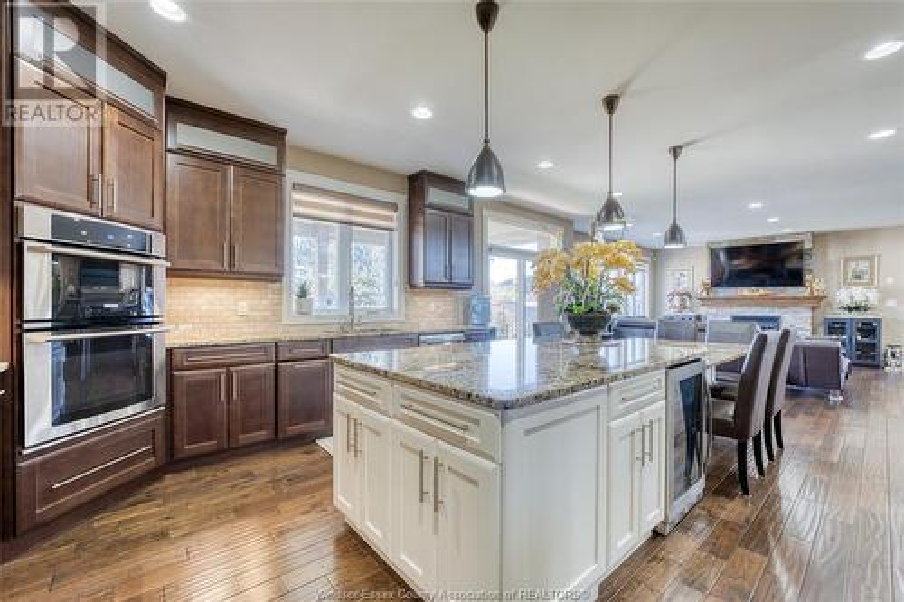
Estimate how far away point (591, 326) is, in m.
2.91
